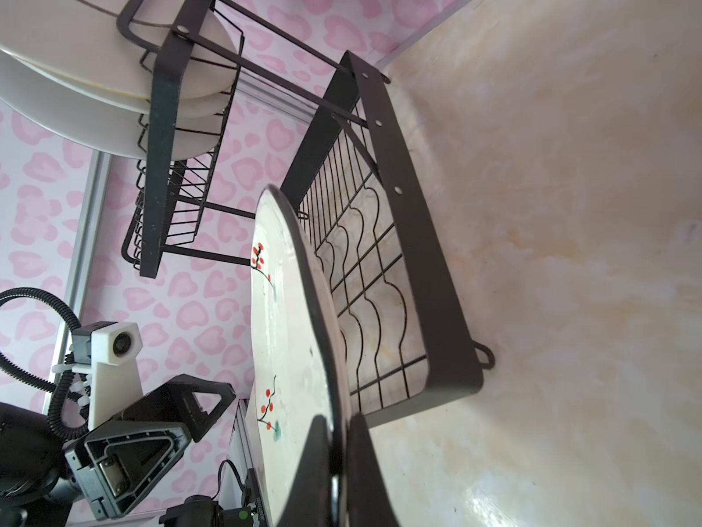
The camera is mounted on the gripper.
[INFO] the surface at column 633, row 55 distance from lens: 18.0 cm.
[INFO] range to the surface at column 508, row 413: 19.9 cm.
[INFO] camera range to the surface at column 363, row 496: 6.2 cm.
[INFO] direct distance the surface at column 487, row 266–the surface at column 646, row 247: 8.8 cm.
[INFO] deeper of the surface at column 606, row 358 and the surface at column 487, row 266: The surface at column 487, row 266.
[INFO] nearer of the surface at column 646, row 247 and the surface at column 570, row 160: The surface at column 646, row 247.
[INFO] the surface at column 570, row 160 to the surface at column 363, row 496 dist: 22.2 cm.
